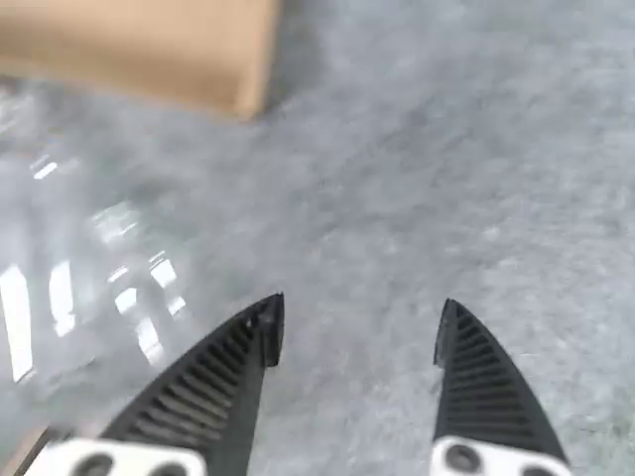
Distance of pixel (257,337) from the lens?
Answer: ~11.7 cm
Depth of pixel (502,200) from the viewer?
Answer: ~22.6 cm
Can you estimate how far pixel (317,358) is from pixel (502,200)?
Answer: ~12.4 cm
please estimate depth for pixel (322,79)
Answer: ~20.5 cm
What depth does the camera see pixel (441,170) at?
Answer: ~21.9 cm
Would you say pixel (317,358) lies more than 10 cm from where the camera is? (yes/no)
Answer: yes
